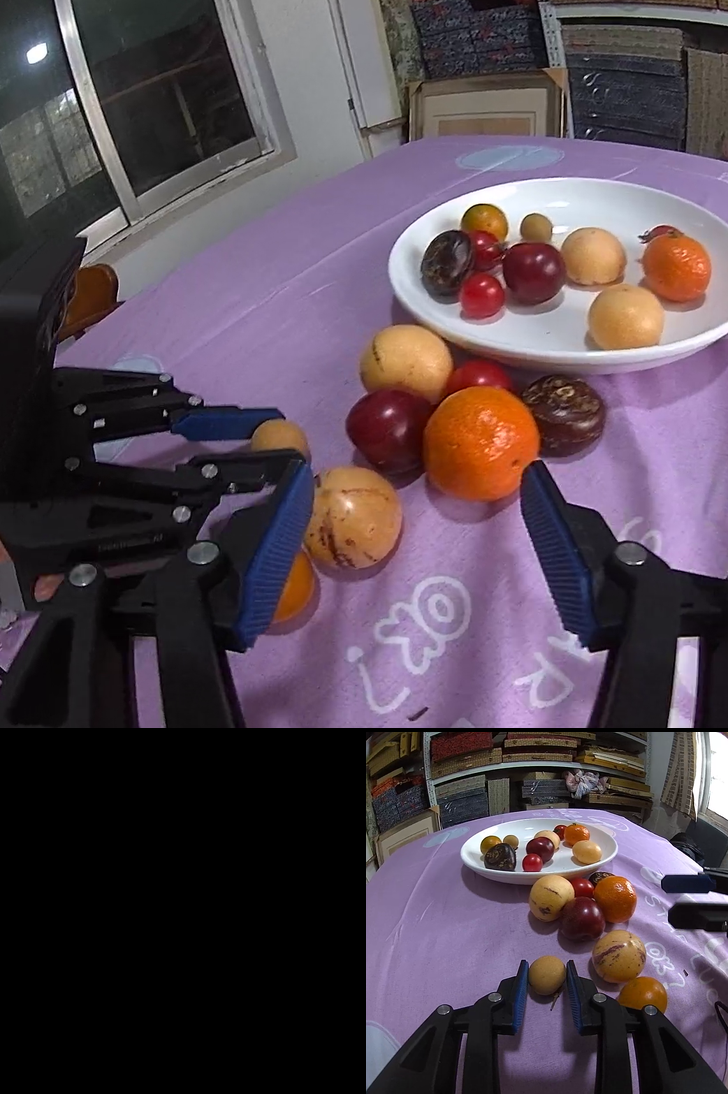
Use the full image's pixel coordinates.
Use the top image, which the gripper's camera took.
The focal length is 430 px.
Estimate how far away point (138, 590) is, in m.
0.06
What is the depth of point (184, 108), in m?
1.12
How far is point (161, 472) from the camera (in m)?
0.15
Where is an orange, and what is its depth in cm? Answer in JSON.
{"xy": [481, 441], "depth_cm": 15.8}
